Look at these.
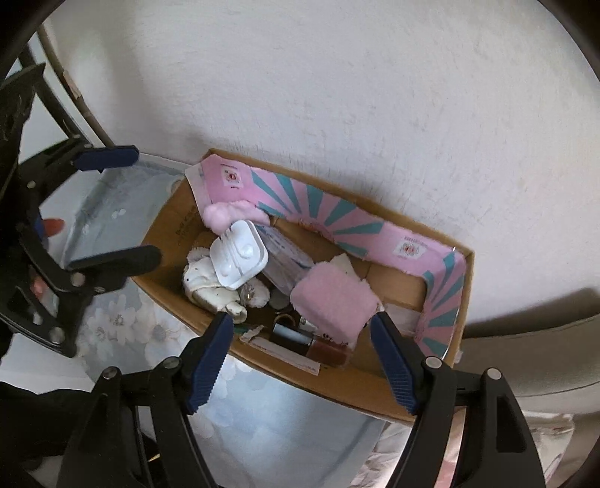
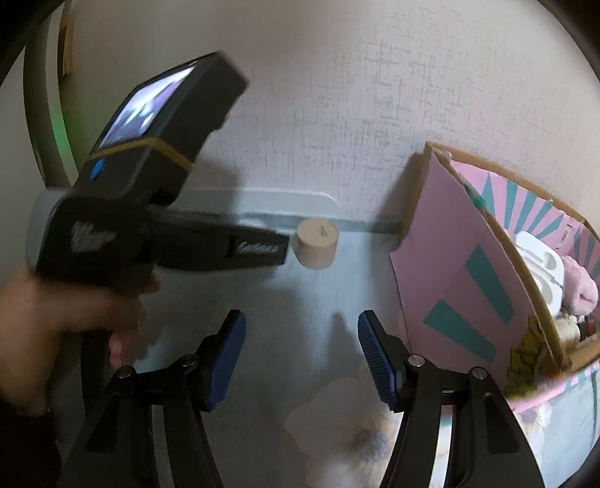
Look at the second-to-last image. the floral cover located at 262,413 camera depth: 22 centimeters
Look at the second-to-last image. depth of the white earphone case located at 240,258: 22 centimeters
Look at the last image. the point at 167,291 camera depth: 16 centimeters
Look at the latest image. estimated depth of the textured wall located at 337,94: 15 centimeters
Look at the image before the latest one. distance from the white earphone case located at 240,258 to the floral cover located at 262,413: 18 centimeters
